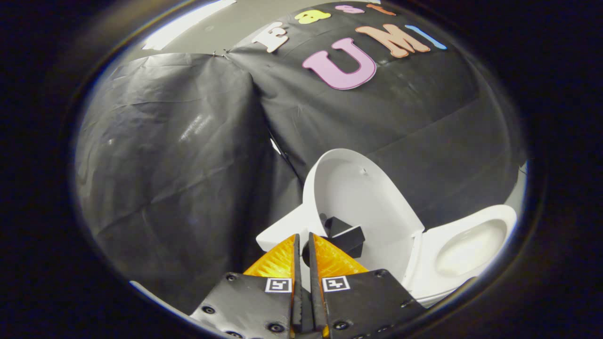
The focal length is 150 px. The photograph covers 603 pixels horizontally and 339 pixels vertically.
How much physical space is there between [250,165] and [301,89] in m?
0.45

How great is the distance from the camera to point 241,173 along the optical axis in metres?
0.48

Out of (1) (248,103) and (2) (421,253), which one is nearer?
(2) (421,253)

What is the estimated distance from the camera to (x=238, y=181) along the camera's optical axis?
459 millimetres

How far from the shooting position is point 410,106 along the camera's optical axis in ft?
1.48

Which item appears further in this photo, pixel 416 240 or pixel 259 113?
pixel 259 113

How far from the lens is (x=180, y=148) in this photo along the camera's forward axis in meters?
0.36

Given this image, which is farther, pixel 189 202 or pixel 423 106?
pixel 423 106

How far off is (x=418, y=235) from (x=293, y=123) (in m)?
0.71

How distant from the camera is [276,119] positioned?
66.8cm

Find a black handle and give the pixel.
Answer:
[346, 235]

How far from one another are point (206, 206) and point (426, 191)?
0.81m

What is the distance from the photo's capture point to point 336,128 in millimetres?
606

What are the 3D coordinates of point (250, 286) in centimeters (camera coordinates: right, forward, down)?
(-3.1, 6.1, 7.2)

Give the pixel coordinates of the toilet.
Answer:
[470,245]

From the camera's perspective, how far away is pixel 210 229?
0.33 meters

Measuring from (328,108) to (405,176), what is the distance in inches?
18.21

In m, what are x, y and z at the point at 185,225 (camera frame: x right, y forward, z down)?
(-0.310, 0.293, 0.149)

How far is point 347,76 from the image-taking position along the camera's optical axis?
19.92 inches
